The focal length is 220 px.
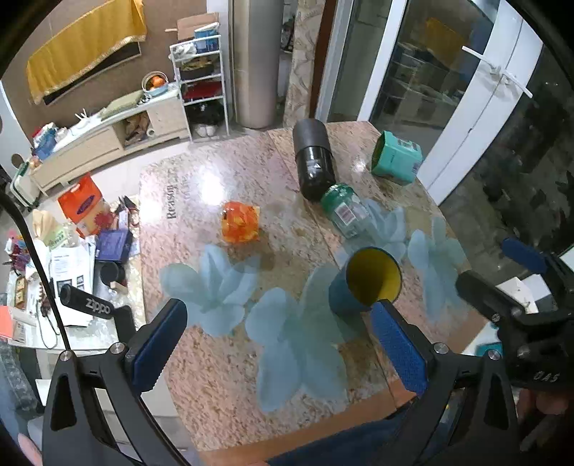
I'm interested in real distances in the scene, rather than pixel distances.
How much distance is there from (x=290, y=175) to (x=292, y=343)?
0.316m

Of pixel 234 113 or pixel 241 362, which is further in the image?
pixel 234 113

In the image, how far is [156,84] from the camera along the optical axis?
1103 millimetres

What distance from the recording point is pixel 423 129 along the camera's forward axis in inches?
77.73

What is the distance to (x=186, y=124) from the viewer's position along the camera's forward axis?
1.405 meters

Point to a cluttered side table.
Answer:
(72, 258)

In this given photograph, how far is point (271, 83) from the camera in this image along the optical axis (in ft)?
4.318

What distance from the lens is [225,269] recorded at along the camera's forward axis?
341 millimetres

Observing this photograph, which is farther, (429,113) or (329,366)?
(429,113)

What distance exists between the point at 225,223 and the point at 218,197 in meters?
0.115

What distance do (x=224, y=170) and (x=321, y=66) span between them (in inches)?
53.44

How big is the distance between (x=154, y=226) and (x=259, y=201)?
0.207 m

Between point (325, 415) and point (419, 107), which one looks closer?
point (325, 415)

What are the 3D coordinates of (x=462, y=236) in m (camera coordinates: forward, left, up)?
(1.214, -1.320, 0.014)

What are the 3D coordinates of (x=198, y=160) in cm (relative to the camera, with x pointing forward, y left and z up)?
(44.7, 18.7, 17.6)

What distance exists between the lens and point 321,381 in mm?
271

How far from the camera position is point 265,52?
1.064 meters

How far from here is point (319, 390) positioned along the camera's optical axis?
0.265m
